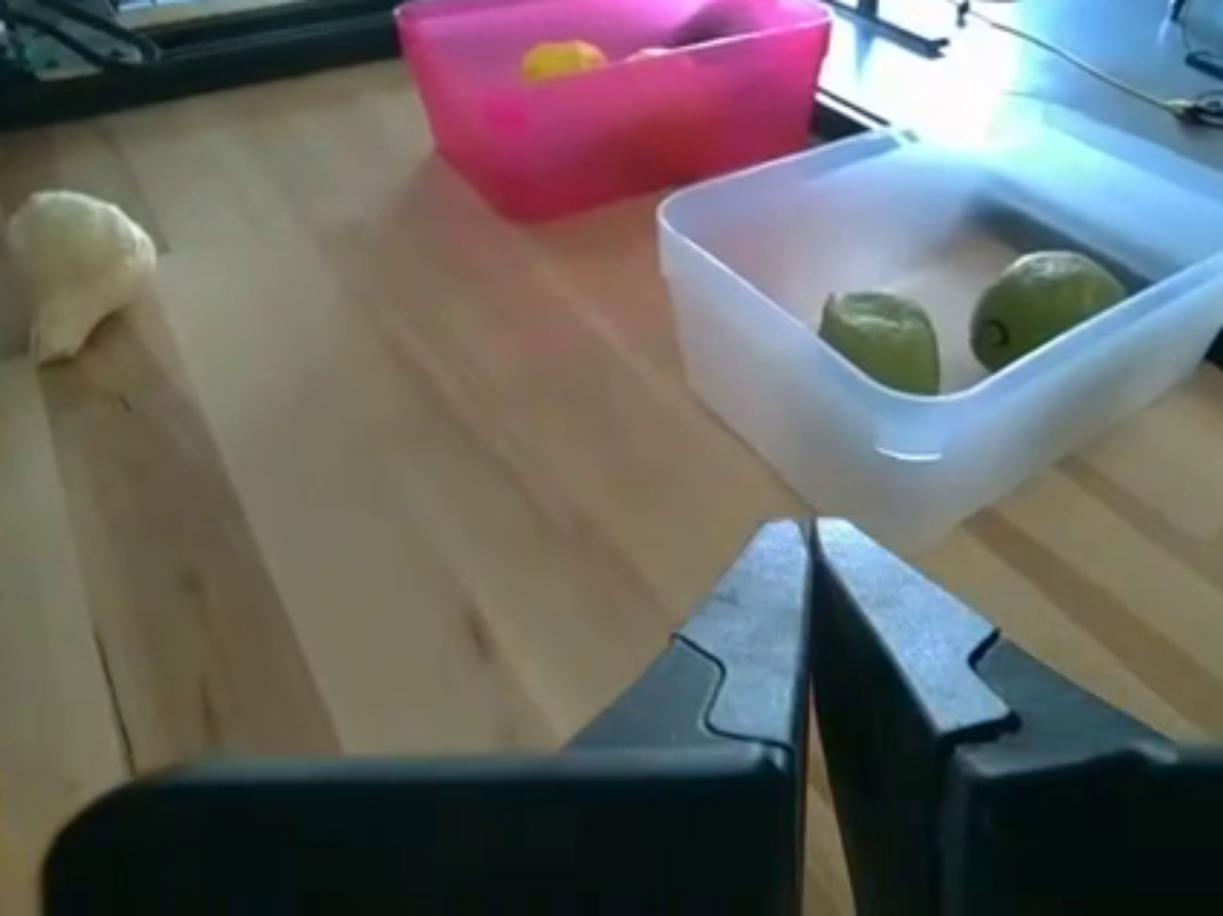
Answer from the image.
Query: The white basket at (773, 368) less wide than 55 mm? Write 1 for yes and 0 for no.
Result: 0
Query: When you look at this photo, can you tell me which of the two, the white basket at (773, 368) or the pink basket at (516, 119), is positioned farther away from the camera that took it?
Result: The pink basket
